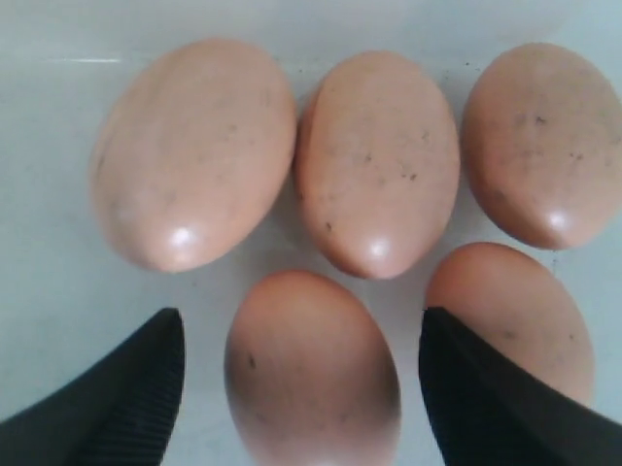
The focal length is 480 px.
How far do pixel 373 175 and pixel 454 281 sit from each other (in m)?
0.04

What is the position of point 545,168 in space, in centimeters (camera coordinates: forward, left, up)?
(11.9, -5.8, 1.1)

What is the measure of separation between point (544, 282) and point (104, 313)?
0.12 metres

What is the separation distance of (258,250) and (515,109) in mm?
80

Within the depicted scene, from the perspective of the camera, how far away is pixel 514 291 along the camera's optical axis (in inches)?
4.81

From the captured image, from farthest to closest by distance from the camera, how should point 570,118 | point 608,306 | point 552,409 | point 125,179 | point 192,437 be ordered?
point 608,306 > point 192,437 > point 570,118 > point 125,179 > point 552,409

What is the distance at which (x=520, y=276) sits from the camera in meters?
0.12

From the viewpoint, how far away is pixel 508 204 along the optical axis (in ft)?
0.41

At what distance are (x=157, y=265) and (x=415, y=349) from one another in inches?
3.75

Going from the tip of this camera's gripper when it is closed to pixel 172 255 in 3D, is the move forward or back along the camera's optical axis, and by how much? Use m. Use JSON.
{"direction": "back", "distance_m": 0.022}

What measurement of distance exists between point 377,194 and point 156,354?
0.06 metres

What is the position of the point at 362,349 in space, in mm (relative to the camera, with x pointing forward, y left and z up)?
(107, -12, -31)

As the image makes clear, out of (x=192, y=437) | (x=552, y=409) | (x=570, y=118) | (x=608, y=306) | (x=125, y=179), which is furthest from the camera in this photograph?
(x=608, y=306)

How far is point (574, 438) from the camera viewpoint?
67 millimetres

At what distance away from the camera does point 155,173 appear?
0.09 metres

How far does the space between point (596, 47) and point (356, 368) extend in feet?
0.48

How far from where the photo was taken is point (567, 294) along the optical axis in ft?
0.42

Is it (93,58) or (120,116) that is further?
(93,58)

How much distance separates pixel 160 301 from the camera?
0.14m

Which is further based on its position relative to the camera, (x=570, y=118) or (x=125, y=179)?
(x=570, y=118)

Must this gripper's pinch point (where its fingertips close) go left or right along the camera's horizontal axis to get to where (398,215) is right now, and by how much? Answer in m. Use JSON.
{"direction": "right", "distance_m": 0.020}

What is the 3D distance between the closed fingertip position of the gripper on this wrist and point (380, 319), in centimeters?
4.2

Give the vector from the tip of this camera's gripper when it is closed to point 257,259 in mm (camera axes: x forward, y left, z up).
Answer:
(24, 15, 18)

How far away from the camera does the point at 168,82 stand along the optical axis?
0.325ft

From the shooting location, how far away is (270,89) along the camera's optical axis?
0.340ft

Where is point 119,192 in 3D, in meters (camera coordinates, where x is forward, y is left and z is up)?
(0.095, 0.038, 0.004)

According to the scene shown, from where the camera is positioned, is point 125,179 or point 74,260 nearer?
point 125,179
